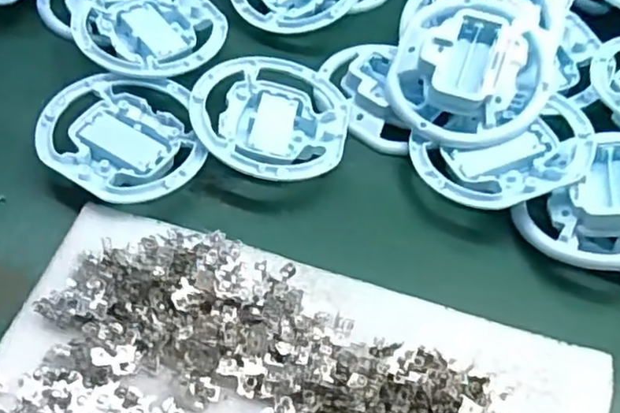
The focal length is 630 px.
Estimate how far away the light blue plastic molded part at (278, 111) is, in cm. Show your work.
Edge pixels: (189, 116), (348, 116)
True span ~ 10.3 cm
Span in pixels = 348 - 189 = 159 px
Depth = focal length * true span / span in pixels = 630 * 10.3 / 159 = 40.8 cm
